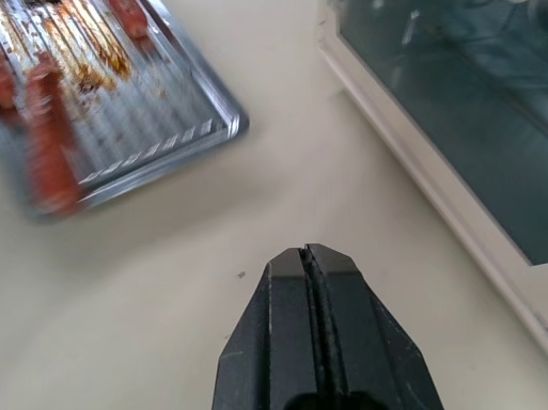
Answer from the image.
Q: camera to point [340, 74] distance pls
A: About 30cm from the camera.
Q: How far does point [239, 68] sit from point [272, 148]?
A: About 9cm, straight-line.
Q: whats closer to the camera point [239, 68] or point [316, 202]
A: Pretty sure it's point [316, 202].
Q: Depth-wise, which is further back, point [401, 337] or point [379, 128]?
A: Probably point [379, 128].
